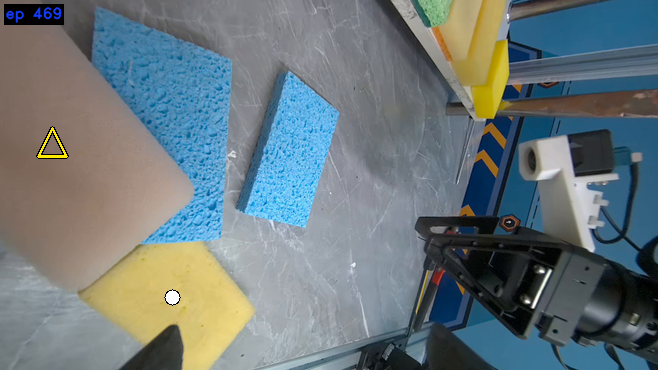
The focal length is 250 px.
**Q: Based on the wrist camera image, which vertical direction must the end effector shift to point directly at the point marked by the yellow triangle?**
up

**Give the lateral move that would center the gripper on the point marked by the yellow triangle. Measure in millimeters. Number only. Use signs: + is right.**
-106

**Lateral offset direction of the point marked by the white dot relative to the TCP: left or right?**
left

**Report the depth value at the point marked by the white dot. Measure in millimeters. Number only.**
179

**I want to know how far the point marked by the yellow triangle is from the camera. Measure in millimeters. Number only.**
107

